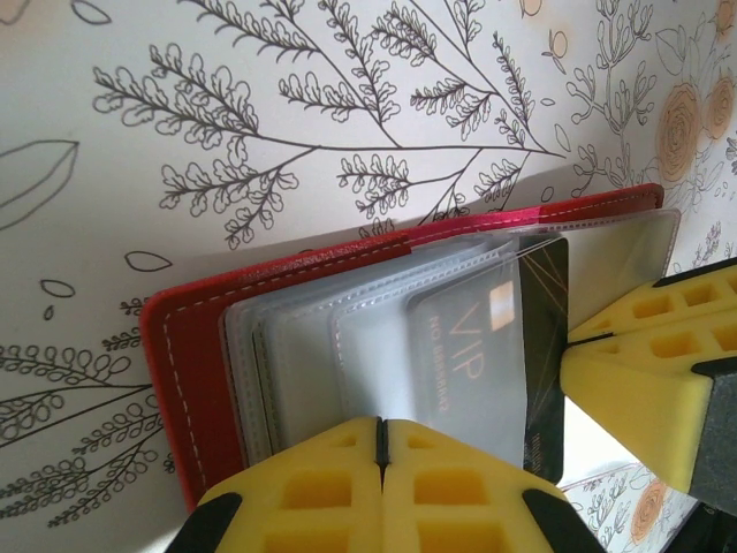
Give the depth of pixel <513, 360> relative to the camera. About 116 mm.
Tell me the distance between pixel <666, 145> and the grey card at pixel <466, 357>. About 135 mm.
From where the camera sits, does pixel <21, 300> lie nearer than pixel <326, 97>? Yes.
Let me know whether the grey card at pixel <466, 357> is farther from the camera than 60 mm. Yes.
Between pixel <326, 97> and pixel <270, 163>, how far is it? About 18 mm.
